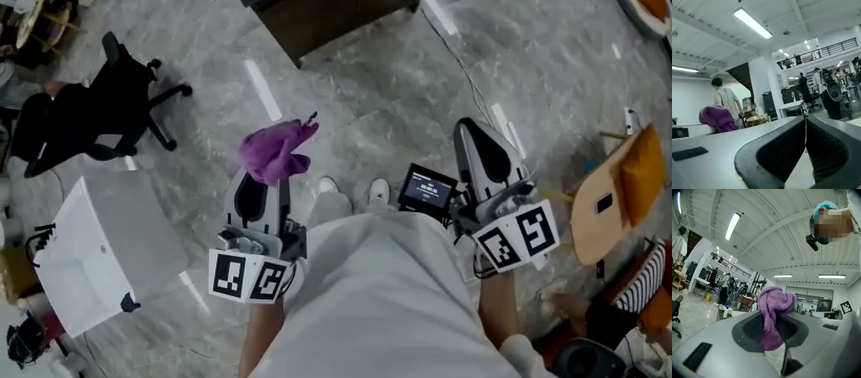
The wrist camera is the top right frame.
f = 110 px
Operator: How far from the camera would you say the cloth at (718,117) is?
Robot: The cloth at (718,117) is at a depth of 0.8 feet.
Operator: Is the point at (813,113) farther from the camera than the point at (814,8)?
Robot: yes
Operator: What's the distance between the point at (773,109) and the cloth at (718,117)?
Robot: Measured in 3D, the distance from the point at (773,109) to the cloth at (718,117) is 13.0 feet.
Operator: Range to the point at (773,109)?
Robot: The point at (773,109) is at a depth of 13.6 feet.
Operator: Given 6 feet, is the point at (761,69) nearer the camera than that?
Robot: no
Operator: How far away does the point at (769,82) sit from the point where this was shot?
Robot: The scene depth at the point at (769,82) is 12.4 feet.
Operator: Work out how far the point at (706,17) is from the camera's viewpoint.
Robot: The camera sees the point at (706,17) at a depth of 6.3 feet.
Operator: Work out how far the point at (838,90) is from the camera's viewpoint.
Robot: The scene depth at the point at (838,90) is 7.1 feet.
